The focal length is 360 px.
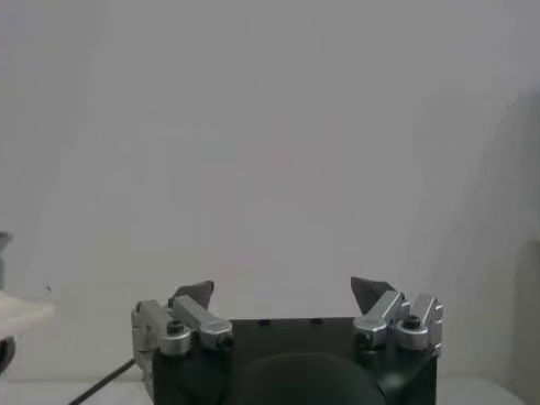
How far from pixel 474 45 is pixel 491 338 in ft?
1.51

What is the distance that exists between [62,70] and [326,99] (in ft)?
1.27

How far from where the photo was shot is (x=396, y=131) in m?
0.56

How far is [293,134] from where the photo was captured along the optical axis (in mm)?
543

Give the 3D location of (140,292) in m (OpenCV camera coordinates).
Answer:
(-0.187, 0.129, 0.522)

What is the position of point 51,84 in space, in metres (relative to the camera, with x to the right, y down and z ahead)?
(-0.314, -0.169, 0.523)

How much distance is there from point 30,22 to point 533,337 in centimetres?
89.6

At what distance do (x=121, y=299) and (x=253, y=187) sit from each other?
0.25 metres

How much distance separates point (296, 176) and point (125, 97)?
0.27 m

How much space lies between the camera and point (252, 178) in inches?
21.12

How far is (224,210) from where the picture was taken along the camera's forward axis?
0.53m

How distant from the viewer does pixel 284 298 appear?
0.53m

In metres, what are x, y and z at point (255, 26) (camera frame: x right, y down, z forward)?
(-0.021, -0.262, 0.545)

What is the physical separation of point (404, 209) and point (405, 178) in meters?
0.05

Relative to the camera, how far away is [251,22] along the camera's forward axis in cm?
54.4

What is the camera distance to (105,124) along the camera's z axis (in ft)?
1.72

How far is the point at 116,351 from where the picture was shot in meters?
0.52

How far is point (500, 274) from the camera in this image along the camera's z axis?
0.56m
